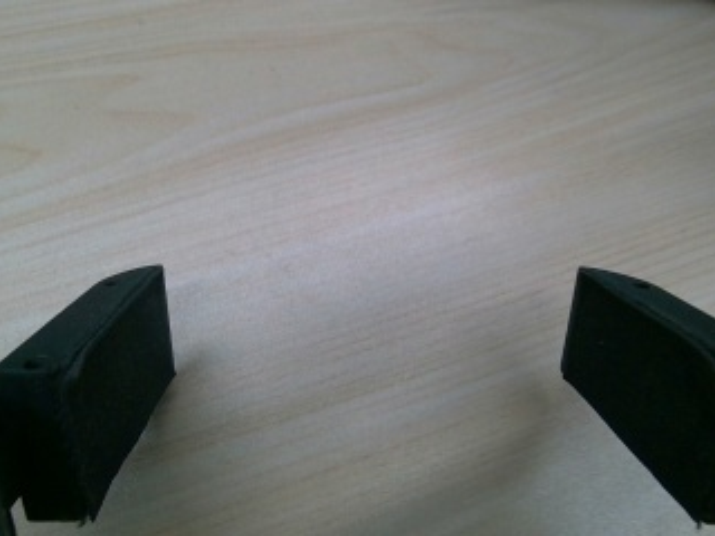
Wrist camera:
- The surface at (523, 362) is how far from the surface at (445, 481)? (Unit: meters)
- roughly 0.038 m
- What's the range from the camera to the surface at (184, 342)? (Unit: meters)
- roughly 0.124 m
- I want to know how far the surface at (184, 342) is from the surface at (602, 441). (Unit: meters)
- roughly 0.109 m
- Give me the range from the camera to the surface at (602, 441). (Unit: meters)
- roughly 0.125 m
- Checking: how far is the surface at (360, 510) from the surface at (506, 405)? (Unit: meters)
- roughly 0.045 m
